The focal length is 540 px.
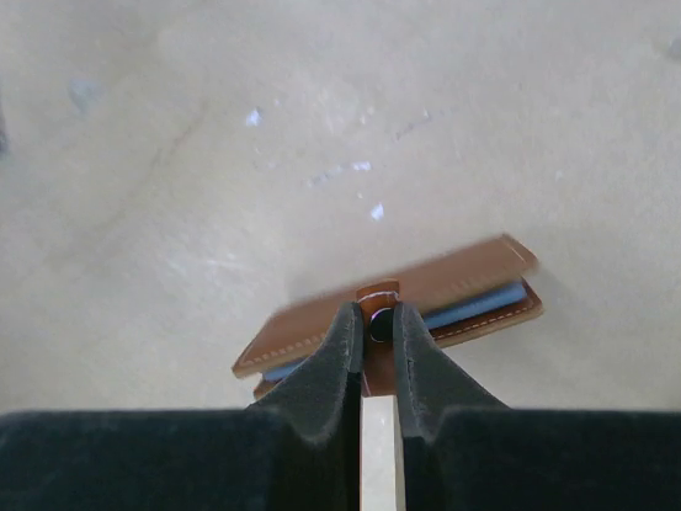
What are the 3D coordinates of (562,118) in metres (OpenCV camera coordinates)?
(0.096, -0.059, 0.224)

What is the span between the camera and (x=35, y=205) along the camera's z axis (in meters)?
0.27

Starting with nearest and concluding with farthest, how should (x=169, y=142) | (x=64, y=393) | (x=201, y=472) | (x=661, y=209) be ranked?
(x=201, y=472) < (x=661, y=209) < (x=169, y=142) < (x=64, y=393)

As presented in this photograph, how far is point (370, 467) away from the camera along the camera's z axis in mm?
256

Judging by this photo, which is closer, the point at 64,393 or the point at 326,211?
the point at 326,211

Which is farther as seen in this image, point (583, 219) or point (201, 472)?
point (583, 219)

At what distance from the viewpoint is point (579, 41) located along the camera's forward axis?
219 millimetres

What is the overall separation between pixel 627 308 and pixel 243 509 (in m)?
0.24

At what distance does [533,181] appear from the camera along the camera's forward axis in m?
0.23

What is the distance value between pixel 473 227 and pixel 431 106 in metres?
0.06

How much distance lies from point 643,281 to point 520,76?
4.11 inches

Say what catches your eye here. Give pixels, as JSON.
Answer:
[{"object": "card holder", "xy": [443, 280]}]

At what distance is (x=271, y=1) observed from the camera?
24.1 cm

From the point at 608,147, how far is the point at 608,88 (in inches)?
0.98

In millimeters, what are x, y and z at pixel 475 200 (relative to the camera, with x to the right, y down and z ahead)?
(60, -25, 234)

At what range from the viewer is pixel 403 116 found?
0.24m

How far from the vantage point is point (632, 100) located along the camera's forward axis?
0.22m

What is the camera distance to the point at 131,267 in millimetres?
266
